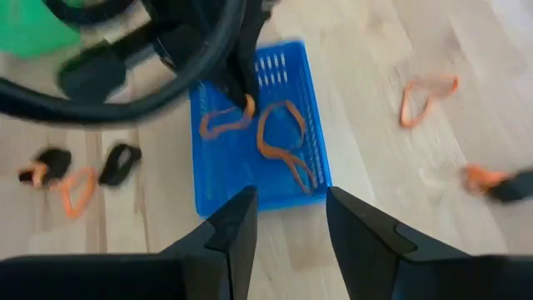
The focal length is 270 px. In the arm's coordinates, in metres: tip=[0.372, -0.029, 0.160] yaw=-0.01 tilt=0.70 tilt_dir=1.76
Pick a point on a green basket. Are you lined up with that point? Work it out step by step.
Green basket: pixel (36, 34)
Going straight down, the gripper lands at: (306, 224)
Offset right in the image ≈ -0.323 m
Offset up in the image ≈ 0.229 m
Image right, in the arm's axes = (cos(yaw), sin(yaw)) = (cos(-0.01), sin(-0.01)) = (1.000, -0.010)
Image up, in the arm's axes = (-sin(yaw), cos(yaw)) = (0.010, 1.000)
Move = offset right × image right + offset up × image up = -0.323 × (1.000, -0.010) + 0.229 × (0.010, 1.000) = (-0.321, 0.232) m
New position = tip + move = (0.372, -0.029) + (-0.321, 0.232) = (0.051, 0.203) m
Distance to move = √((-0.321)² + 0.232²) = 0.396 m
Lined up (within 0.02 m)? 0.396 ≥ 0.02, so no
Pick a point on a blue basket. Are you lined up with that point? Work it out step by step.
Blue basket: pixel (231, 167)
Going straight down, the gripper lands at: (306, 224)
Offset right in the image ≈ -0.076 m
Offset up in the image ≈ 0.059 m
Image right, in the arm's axes = (cos(yaw), sin(yaw)) = (cos(-0.01), sin(-0.01)) = (1.000, -0.010)
Image up, in the arm's axes = (-sin(yaw), cos(yaw)) = (0.010, 1.000)
Move = offset right × image right + offset up × image up = -0.076 × (1.000, -0.010) + 0.059 × (0.010, 1.000) = (-0.075, 0.060) m
New position = tip + move = (0.372, -0.029) + (-0.075, 0.060) = (0.297, 0.031) m
Distance to move = √((-0.075)² + 0.060²) = 0.096 m
Lined up (within 0.02 m)? 0.096 ≥ 0.02, so no
